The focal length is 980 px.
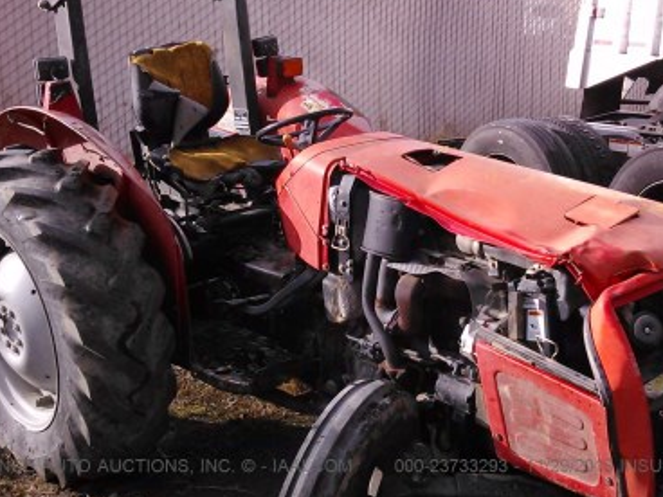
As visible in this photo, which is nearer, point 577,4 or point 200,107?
point 200,107

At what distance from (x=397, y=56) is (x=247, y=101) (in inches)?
290

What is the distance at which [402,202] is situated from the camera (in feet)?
10.3

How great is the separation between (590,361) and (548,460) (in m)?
0.34

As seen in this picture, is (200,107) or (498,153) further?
(498,153)

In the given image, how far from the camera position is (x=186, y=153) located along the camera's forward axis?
14.2 ft

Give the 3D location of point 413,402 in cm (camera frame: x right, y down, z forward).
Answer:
(25, 46, 291)

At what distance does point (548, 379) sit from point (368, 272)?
816 millimetres

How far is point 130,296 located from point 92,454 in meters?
0.61

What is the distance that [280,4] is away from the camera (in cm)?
1113

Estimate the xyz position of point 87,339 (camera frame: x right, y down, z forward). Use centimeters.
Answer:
(-84, 31, 340)

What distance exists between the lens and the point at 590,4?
27.5 feet

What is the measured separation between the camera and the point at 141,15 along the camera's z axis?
10126 mm

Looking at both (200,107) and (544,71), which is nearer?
(200,107)

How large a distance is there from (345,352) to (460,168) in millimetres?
809

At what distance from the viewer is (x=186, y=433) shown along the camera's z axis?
4314 mm

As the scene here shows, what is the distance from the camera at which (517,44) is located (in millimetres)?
12310

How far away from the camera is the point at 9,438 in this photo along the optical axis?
4000 millimetres

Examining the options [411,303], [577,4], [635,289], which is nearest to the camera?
[635,289]

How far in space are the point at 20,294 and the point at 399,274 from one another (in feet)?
5.13

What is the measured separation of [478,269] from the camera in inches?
117

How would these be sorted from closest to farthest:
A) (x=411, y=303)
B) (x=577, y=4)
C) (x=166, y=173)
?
(x=411, y=303) < (x=166, y=173) < (x=577, y=4)

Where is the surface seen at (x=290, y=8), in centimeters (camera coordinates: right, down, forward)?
(-46, -275, 1117)
